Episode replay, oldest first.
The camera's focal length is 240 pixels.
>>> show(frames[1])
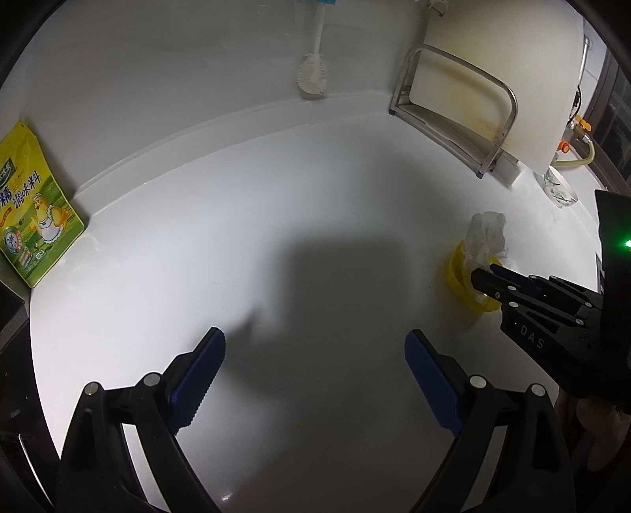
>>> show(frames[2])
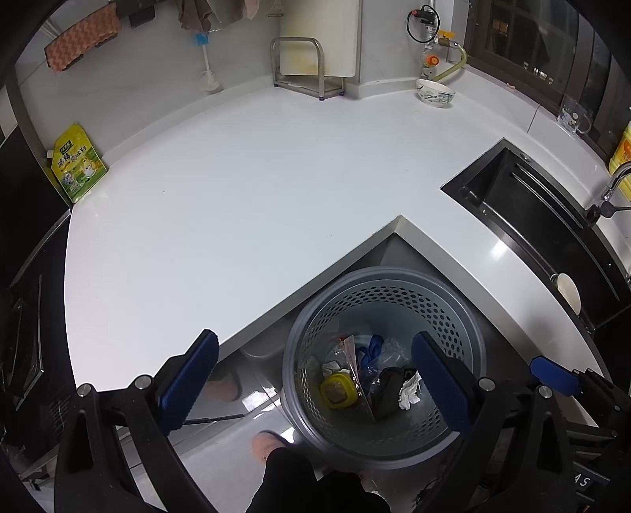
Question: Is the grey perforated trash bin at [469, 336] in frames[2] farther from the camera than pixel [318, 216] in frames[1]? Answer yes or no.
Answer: Yes

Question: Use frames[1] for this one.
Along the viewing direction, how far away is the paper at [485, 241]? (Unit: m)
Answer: Approx. 0.188 m

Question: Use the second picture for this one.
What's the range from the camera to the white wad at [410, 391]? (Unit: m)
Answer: Approx. 0.366 m

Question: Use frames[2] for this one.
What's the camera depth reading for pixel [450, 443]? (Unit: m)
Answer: Approx. 0.201 m

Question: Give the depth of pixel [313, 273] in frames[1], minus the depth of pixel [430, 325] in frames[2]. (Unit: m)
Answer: -0.168 m

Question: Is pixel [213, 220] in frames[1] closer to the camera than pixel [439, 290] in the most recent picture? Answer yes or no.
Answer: Yes

